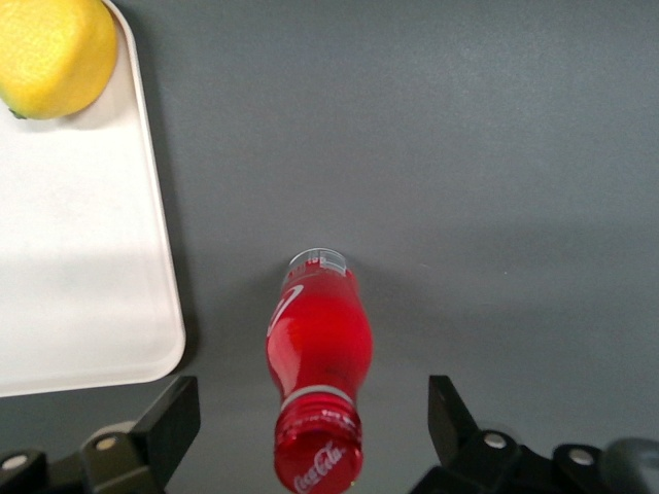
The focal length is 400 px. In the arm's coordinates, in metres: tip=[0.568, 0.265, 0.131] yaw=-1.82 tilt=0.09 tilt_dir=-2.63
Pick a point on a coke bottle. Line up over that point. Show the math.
Coke bottle: at (318, 371)
Where the gripper would land: (309, 383)
Offset right in the picture ≈ 0.005 m
Offset up in the picture ≈ 0.010 m
Picture right, in the arm's axes = (cos(yaw), sin(yaw)) = (cos(-1.82), sin(-1.82)) = (-0.247, -0.969)
Picture up, in the arm's axes = (-sin(yaw), cos(yaw)) = (0.969, -0.247)
Move = offset right · picture right + offset up · picture up = 0.005 · (-0.247, -0.969) + 0.010 · (0.969, -0.247) = (0.008, -0.007) m
New position = tip + move = (0.568, 0.265) + (0.008, -0.007) = (0.576, 0.258) m
Length of the move = √(0.008² + (-0.007)²) = 0.011 m
Lined up before moving (within 0.02 m)? 0.011 < 0.02, so yes
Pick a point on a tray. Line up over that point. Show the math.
Tray: at (73, 256)
Where the gripper would land: (309, 383)
Offset right in the picture ≈ -0.164 m
Offset up in the picture ≈ 0.027 m
Picture right, in the arm's axes = (cos(yaw), sin(yaw)) = (cos(-1.82), sin(-1.82)) = (-0.247, -0.969)
Picture up, in the arm's axes = (-sin(yaw), cos(yaw)) = (0.969, -0.247)
Move = offset right · picture right + offset up · picture up = -0.164 · (-0.247, -0.969) + 0.027 · (0.969, -0.247) = (0.067, 0.152) m
New position = tip + move = (0.568, 0.265) + (0.067, 0.152) = (0.635, 0.417) m
Length of the move = √(0.067² + 0.152²) = 0.166 m
Lined up before moving (within 0.02 m)? 0.166 ≥ 0.02, so no
